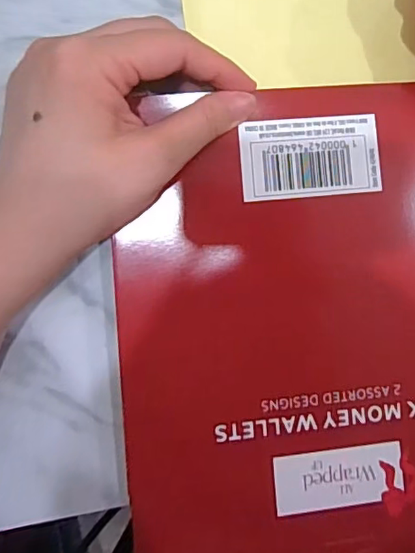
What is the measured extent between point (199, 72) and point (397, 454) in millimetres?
205

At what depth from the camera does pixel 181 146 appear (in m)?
0.218

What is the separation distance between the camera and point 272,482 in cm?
27.0

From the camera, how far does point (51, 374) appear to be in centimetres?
28.4

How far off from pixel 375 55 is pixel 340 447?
0.201m

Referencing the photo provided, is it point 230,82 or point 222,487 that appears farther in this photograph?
point 222,487

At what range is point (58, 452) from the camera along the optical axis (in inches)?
11.32

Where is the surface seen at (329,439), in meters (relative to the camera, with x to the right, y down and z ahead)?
(0.061, 0.075, 0.266)

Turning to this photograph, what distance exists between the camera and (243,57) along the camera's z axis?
0.259m

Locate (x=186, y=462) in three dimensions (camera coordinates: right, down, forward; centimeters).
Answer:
(-0.6, 8.3, 27.1)

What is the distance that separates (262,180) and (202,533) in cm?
16.5

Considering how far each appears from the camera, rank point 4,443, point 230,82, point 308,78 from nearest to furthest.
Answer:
point 230,82, point 308,78, point 4,443

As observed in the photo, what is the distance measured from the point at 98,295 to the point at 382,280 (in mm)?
143

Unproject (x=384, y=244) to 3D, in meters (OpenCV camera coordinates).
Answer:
(0.090, -0.016, 0.256)

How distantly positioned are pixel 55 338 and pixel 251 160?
12.9cm

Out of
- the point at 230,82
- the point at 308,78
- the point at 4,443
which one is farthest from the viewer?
the point at 4,443

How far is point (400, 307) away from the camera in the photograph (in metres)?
0.259

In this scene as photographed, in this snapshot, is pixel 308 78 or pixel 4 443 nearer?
pixel 308 78

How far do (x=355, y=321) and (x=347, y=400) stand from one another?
0.121ft

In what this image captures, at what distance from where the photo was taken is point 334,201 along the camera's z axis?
0.834 ft

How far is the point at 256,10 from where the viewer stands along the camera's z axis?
10.10 inches

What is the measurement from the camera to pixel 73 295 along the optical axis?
280 mm
